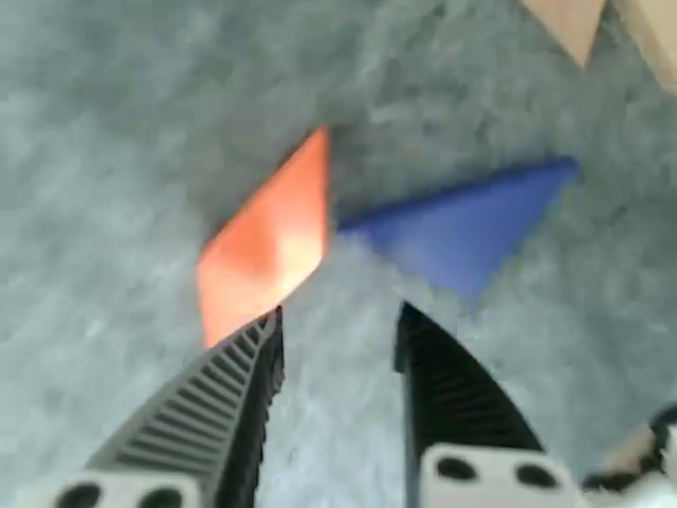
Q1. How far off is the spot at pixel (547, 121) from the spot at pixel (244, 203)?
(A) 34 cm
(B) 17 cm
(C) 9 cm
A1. C

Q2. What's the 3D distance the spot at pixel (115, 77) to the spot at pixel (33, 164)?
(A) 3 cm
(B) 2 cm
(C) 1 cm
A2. A

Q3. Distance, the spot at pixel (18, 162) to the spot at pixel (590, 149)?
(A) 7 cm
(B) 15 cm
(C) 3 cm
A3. B

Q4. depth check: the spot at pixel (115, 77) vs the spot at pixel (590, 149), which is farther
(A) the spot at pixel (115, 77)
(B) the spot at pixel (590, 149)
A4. B

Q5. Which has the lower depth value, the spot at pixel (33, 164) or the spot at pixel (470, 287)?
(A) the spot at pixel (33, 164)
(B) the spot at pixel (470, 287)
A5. A

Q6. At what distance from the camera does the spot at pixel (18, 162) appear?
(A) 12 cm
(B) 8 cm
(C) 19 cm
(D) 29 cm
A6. A

